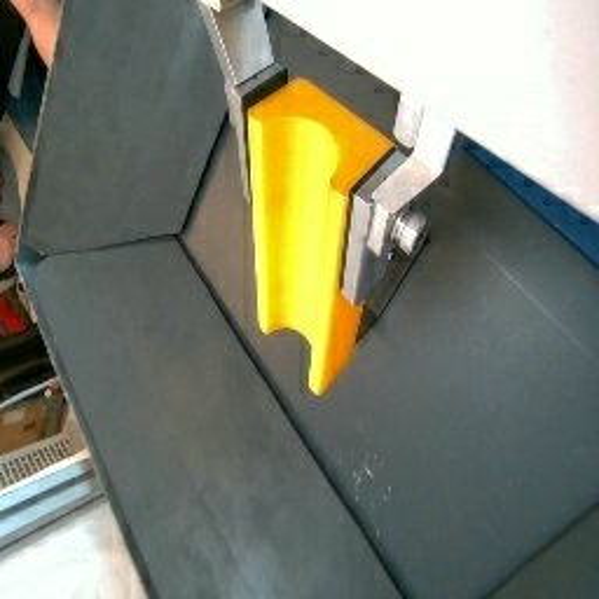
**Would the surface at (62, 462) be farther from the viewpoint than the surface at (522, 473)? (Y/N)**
Y

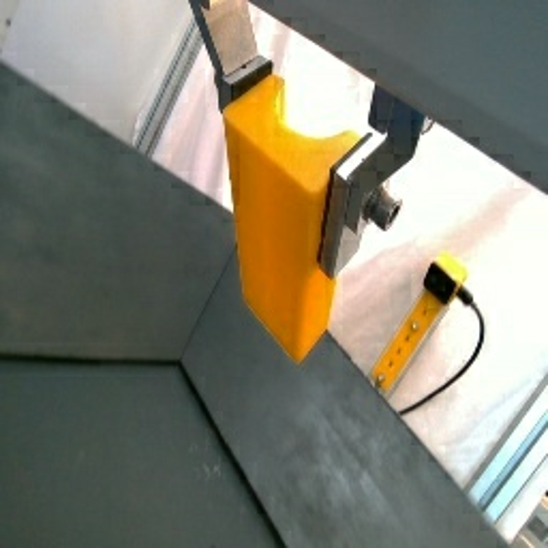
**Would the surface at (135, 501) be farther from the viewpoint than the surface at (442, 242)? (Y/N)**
N

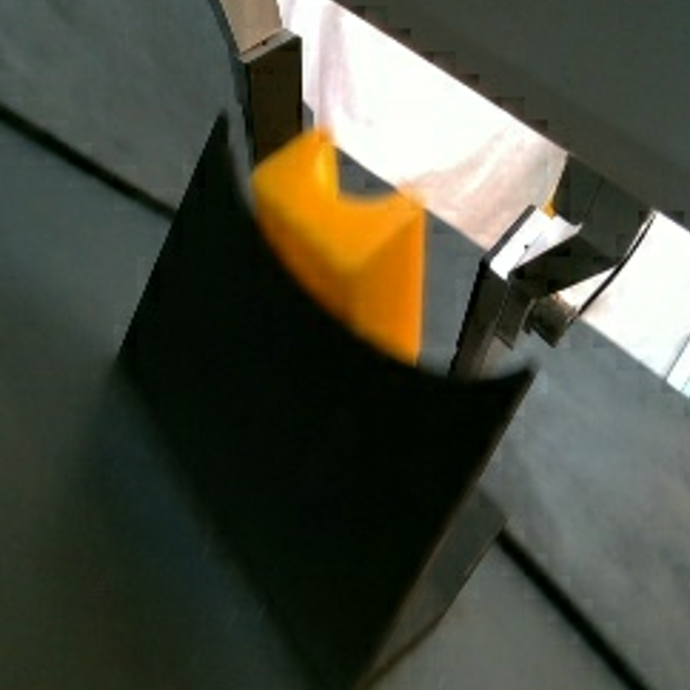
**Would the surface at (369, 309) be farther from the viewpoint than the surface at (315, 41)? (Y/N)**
N

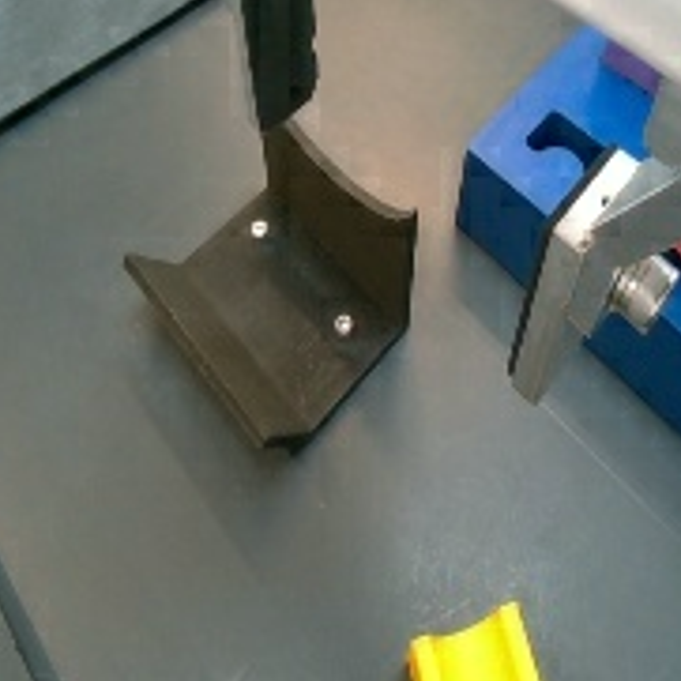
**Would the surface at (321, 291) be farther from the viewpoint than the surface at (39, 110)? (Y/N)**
N

